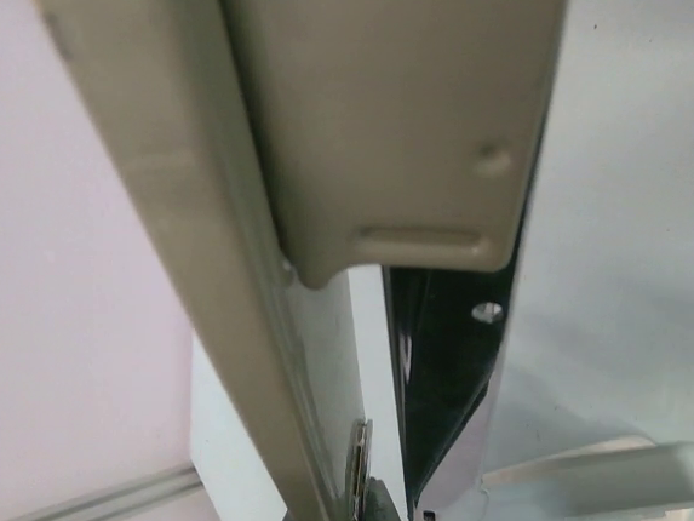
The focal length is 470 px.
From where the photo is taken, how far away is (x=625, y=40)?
0.143 m

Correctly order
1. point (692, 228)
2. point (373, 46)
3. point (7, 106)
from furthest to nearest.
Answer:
point (7, 106)
point (692, 228)
point (373, 46)

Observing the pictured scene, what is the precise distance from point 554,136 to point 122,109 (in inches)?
6.52

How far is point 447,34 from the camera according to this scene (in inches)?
1.46

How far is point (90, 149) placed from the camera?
47.3cm

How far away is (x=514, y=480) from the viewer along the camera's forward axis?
23.5 cm

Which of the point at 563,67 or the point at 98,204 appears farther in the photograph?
the point at 98,204

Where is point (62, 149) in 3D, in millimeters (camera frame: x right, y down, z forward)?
(-278, -108, 459)

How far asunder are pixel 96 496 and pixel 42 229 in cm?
28.6

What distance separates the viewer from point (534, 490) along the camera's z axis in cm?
22.5

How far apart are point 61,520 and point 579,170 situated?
56.5cm

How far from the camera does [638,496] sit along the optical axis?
0.180m

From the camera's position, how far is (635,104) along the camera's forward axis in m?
0.145

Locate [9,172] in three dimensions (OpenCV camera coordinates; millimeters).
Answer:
(-318, -83, 443)

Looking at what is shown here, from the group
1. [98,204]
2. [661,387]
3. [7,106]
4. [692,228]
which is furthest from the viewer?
[98,204]

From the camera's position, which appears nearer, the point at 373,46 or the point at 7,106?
the point at 373,46

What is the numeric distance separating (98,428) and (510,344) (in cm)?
53.1

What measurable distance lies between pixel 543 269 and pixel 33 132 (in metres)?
0.462

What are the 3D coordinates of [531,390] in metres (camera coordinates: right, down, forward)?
(0.082, 0.058, 0.211)

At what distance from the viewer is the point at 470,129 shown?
41 mm

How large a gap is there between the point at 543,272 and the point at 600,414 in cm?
6.0

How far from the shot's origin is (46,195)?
0.473 m

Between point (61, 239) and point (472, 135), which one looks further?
point (61, 239)
